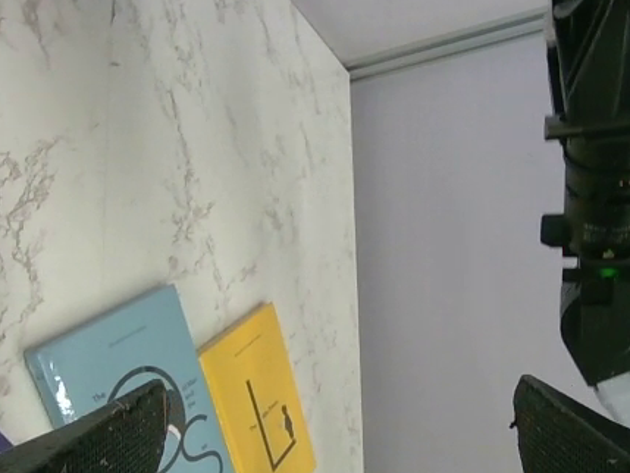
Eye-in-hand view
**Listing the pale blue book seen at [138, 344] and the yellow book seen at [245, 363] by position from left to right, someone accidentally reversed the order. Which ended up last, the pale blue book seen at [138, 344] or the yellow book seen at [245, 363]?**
the pale blue book

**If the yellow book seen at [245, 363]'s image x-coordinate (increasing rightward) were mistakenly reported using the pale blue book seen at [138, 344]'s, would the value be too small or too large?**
too small

